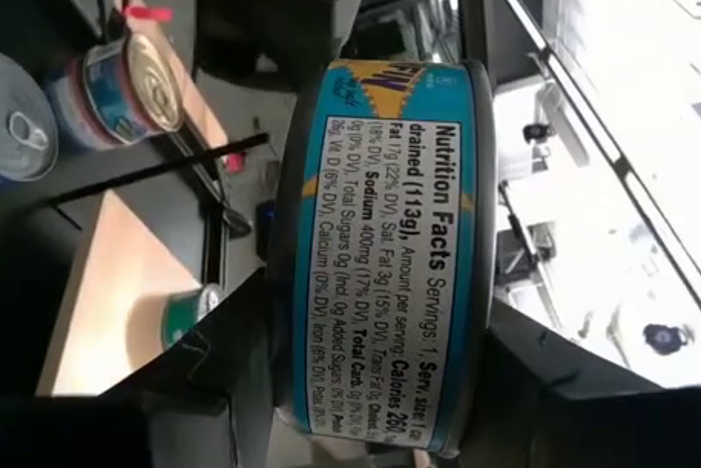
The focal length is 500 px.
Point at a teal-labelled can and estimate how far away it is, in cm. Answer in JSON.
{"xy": [391, 243], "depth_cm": 8.2}
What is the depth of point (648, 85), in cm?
346.5
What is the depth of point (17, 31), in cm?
39.5
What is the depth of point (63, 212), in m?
0.392
